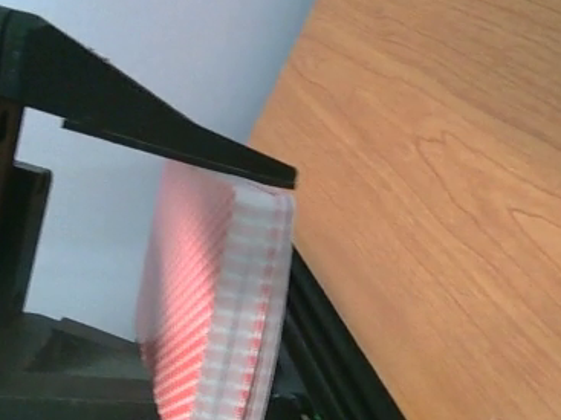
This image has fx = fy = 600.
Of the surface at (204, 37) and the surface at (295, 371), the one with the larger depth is the surface at (204, 37).
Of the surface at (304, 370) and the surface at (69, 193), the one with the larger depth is the surface at (69, 193).
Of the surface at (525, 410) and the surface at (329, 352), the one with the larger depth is the surface at (329, 352).
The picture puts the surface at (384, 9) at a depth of 16.8in.
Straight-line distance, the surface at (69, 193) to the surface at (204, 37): 7.8in.
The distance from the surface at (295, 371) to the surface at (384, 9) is 10.1in.
